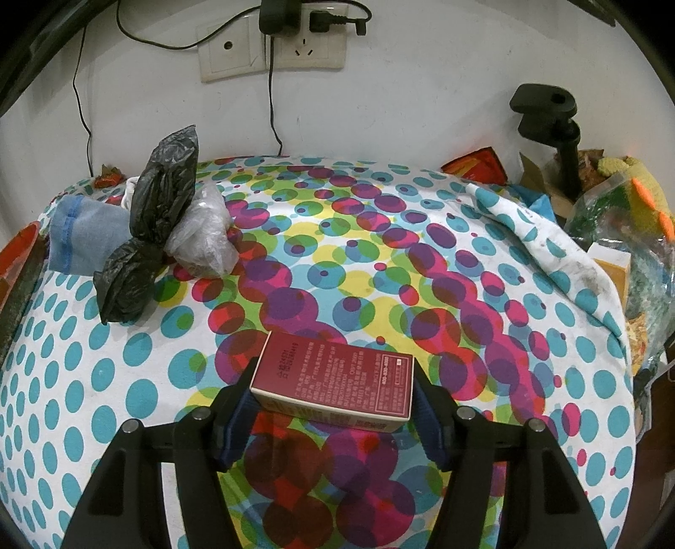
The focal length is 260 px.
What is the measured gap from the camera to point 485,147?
23.7cm

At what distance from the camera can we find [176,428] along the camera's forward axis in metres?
0.062

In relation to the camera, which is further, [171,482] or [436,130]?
[436,130]

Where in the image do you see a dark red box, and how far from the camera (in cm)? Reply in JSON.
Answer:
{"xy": [333, 382], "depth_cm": 9.3}

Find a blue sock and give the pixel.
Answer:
(85,241)

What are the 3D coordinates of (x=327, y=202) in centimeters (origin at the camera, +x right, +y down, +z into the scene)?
(-0.5, -8.1, 22.6)

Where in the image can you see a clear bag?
(203, 237)

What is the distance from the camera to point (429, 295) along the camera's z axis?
0.523ft

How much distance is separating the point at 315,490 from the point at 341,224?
7.15 inches

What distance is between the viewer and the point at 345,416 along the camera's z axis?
0.296 feet

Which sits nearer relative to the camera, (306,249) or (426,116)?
(306,249)

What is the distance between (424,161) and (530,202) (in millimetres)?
146

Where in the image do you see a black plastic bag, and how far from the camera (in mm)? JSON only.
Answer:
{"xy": [148, 228], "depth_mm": 122}

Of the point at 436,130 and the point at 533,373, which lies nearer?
the point at 533,373

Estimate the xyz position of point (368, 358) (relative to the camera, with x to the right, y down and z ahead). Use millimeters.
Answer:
(14, 26, 100)

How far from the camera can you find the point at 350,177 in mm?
259

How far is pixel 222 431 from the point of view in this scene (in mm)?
66

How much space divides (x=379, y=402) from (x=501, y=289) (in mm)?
140

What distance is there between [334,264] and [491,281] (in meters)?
0.119

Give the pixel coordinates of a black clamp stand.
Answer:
(549, 123)

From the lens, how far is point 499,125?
0.222 meters

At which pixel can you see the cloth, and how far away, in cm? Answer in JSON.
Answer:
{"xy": [380, 254], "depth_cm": 18.3}

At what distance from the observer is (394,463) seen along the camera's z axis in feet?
0.319
